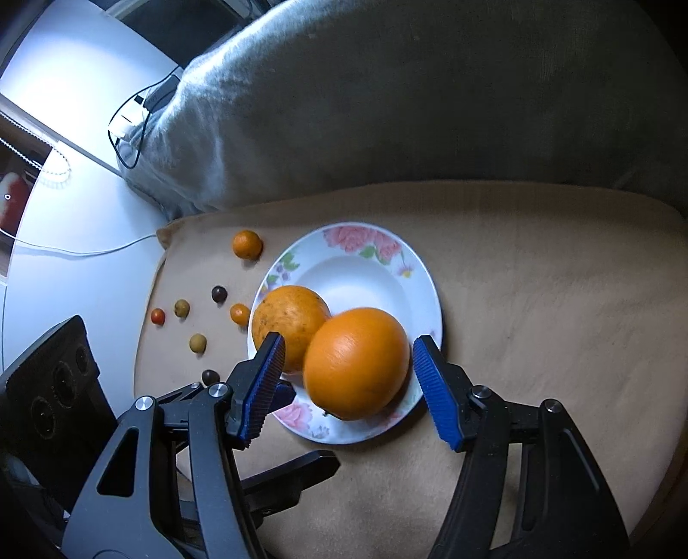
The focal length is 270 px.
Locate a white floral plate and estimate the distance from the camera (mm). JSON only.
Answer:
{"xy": [374, 266], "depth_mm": 211}

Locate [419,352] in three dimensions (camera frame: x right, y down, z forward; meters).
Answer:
(0.033, 0.036, 0.111)

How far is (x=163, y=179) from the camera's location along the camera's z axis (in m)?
0.317

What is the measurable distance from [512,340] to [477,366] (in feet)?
0.099

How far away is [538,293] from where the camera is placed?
0.487 feet

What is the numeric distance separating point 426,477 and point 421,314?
4.93 inches

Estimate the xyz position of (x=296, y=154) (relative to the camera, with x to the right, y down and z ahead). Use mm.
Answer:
(-41, -99, 206)

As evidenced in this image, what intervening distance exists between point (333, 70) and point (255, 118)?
0.075 meters

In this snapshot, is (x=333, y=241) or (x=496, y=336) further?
(x=333, y=241)

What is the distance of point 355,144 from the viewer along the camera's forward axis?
0.187 metres

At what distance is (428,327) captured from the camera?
0.534 feet

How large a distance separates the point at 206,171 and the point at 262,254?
0.124 meters

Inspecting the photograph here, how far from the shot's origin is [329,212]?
0.881 feet

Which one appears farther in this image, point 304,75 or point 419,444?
point 419,444

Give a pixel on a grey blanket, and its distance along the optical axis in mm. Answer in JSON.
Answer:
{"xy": [387, 107], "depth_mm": 145}

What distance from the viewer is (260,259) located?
1.023 ft

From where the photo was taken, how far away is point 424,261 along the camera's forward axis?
0.201 metres

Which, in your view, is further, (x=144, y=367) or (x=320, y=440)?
(x=144, y=367)

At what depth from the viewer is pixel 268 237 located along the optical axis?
31.6cm
